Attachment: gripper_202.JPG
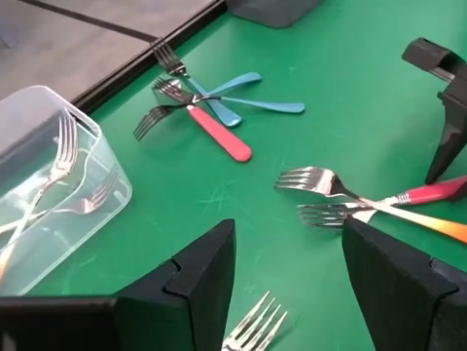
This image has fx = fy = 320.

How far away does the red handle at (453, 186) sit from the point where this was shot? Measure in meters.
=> Somewhere near 0.257 m.
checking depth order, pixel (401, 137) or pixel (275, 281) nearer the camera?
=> It looks like pixel (275, 281) is nearer.
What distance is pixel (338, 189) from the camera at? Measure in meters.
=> Approximately 0.276 m.
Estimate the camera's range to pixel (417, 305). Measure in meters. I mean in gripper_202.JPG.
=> About 0.061 m.
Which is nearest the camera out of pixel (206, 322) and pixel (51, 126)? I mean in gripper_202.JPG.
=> Looks like pixel (206, 322).
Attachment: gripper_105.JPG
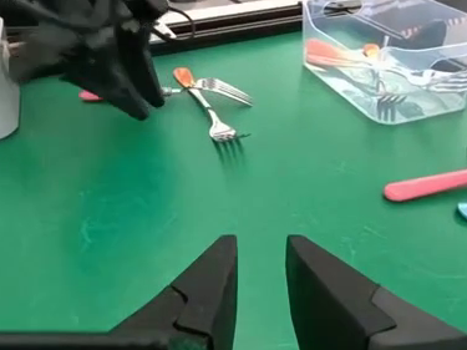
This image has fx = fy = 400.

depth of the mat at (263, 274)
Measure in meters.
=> Its depth is about 0.273 m.
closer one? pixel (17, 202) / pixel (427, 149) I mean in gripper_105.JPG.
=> Pixel (17, 202), by the look of it.
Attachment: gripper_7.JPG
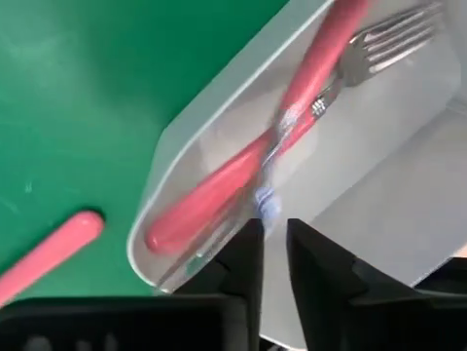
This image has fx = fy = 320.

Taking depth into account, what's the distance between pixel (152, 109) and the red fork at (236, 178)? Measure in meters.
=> About 0.068 m.
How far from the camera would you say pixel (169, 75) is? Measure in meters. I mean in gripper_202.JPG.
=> About 0.447 m from the camera.
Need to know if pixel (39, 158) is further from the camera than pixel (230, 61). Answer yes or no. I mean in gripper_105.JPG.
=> No.
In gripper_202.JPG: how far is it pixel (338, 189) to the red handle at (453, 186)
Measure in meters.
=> Roughly 0.099 m in a straight line.
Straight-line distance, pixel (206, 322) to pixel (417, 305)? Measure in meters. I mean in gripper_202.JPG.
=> Approximately 0.045 m.
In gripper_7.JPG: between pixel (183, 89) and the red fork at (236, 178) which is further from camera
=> That's pixel (183, 89).
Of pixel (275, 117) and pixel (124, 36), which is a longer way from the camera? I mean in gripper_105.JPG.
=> I think pixel (275, 117).
